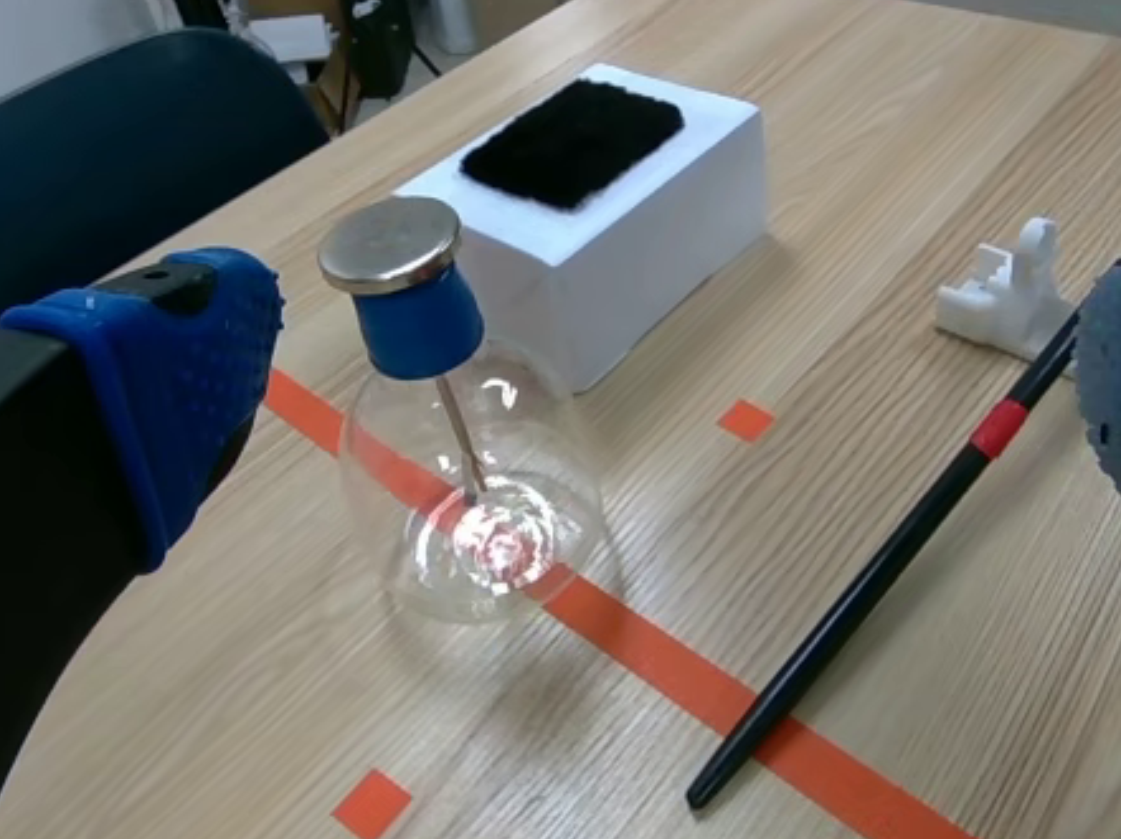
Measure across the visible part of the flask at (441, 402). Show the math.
Actual size: about 16.0 cm
Opposite edges: (375, 203), (512, 612)
Apparent size = sqrt((512 - 375)^2 + (612 - 203)^2) = 431 px
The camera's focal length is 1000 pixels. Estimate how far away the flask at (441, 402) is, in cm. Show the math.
Depth = focal length * actual size / apparent size = 1000 * 16.0 / 431 = 37.1 cm
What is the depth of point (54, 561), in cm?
8.2
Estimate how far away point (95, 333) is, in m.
0.086
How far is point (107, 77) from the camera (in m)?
0.699
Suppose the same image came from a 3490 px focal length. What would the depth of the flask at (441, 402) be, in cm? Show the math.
Depth = focal length * actual size / apparent size = 3490 * 16.0 / 431 = 129.6 cm
